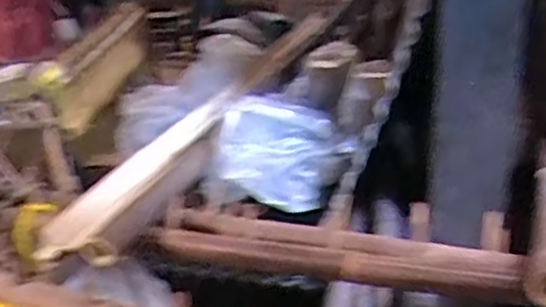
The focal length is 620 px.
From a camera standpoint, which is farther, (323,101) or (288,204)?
(323,101)

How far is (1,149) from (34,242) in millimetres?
687

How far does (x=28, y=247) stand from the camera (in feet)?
4.743

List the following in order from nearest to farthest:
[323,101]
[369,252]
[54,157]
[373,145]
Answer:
[369,252], [373,145], [323,101], [54,157]

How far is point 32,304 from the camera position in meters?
1.099

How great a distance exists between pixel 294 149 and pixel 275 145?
0.052 metres

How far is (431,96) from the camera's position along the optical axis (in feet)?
5.093

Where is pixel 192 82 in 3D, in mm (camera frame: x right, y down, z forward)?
(-265, -233, 2042)

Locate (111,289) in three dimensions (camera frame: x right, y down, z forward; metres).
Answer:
(-0.496, 0.418, 1.926)

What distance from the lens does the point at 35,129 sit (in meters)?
1.972

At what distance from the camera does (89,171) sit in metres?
2.852

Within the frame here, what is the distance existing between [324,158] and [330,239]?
0.393 m

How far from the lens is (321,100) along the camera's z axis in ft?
5.763

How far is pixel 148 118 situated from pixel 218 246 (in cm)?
77.0

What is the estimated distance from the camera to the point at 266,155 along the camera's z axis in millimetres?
1538

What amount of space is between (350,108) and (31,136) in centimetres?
106.1

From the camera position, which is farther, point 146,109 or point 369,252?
point 146,109

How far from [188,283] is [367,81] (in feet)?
3.160

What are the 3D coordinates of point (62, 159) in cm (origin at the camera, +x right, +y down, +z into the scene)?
(-69.5, 2.0, 207.1)

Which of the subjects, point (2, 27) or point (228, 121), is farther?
point (228, 121)

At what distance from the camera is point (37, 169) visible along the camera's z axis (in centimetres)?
204.7

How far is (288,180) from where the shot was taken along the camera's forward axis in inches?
62.38

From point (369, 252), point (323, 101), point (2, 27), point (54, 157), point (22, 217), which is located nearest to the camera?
point (2, 27)
